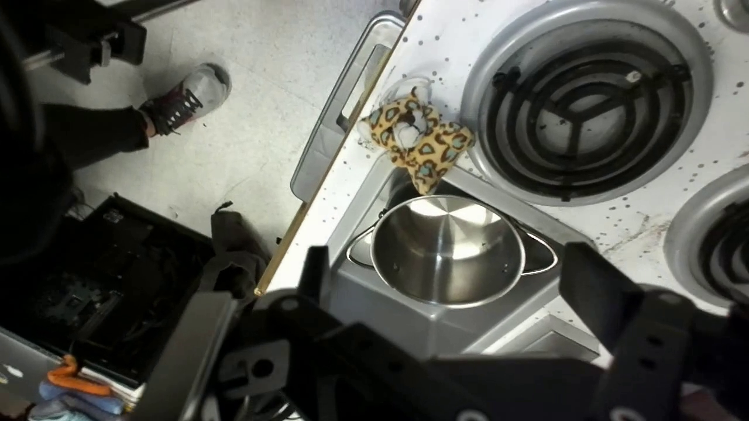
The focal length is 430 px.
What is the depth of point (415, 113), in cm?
26.6
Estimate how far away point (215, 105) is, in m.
0.942
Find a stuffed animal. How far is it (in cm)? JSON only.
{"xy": [425, 142], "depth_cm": 27.1}
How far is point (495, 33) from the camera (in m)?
0.242
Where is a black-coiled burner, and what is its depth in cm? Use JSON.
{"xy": [610, 78], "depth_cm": 23.5}
